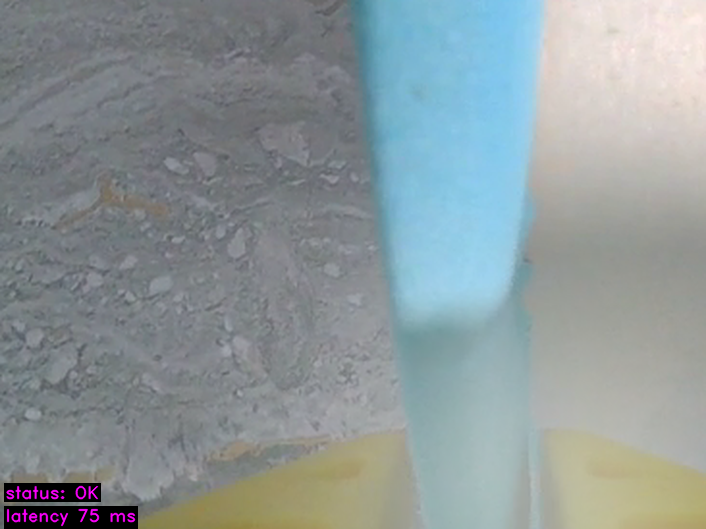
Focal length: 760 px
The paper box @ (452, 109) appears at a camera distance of 0.052 meters.
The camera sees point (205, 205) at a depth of 0.147 meters.
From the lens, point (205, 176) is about 0.148 meters away.
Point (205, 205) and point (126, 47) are 0.037 meters apart.
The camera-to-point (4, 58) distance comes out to 0.157 meters.
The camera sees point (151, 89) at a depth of 0.152 meters.
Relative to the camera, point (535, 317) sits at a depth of 0.135 meters.
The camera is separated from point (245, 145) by 0.147 meters.
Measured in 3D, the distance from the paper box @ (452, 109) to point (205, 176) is 0.102 meters.
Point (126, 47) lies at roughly 0.154 meters from the camera.
